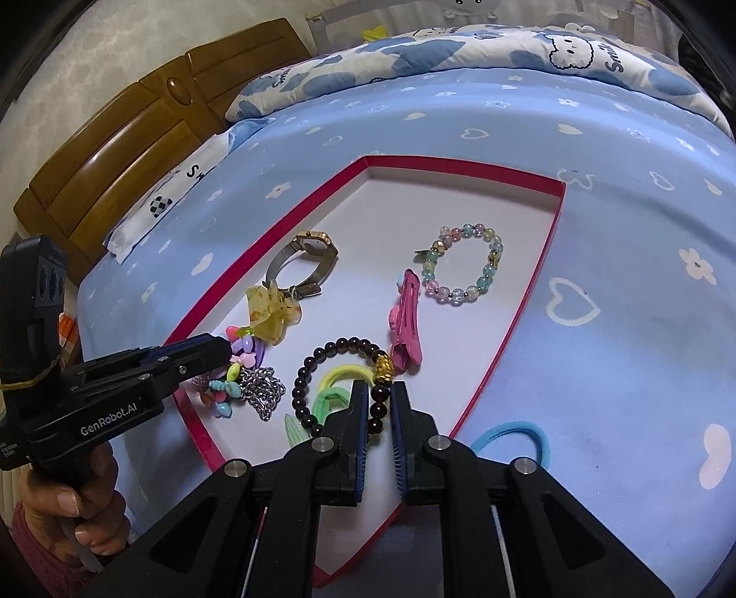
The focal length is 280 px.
How far are the spot at pixel (313, 98) and the spot at pixel (274, 392) from each other, in millimetres? No need to be exact. Spell it out.

one thousand seventy-seven millimetres

Could you estimate how far the spot at pixel (436, 170) is from the camera, in millimetres? No need to be exact. Spell it out.

two hundred thirty-nine millimetres

How far would I have to move to get from the spot at pixel (420, 94) to the spot at pixel (410, 206) in a straight line, in millimetres? No need to be exact. Spell it out.

four hundred forty-nine millimetres

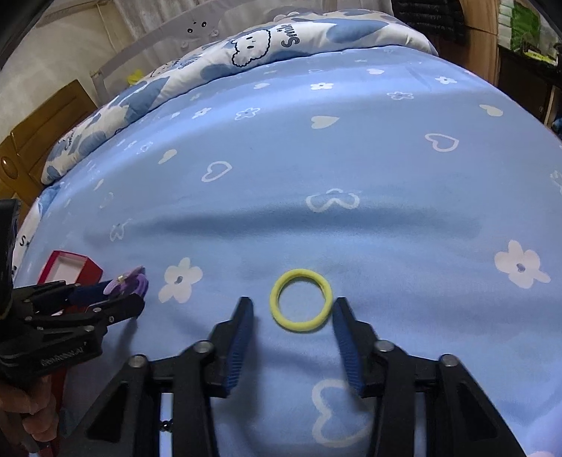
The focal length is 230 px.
How far are the spot at pixel (210, 88) and the spot at pixel (173, 201) from each other, in millimetres? No need to be exact. Spell it out.

five hundred sixty-one millimetres

Could you estimate how far the spot at pixel (398, 135) is from the camera, in millimetres? No need to be exact. Spell it out.

two hundred one millimetres

How far would I have to move to get from the spot at pixel (353, 356) to the spot at pixel (342, 168) in a straight line, in millimetres? No need to be exact. Spell it out.

one hundred fifty-six millimetres

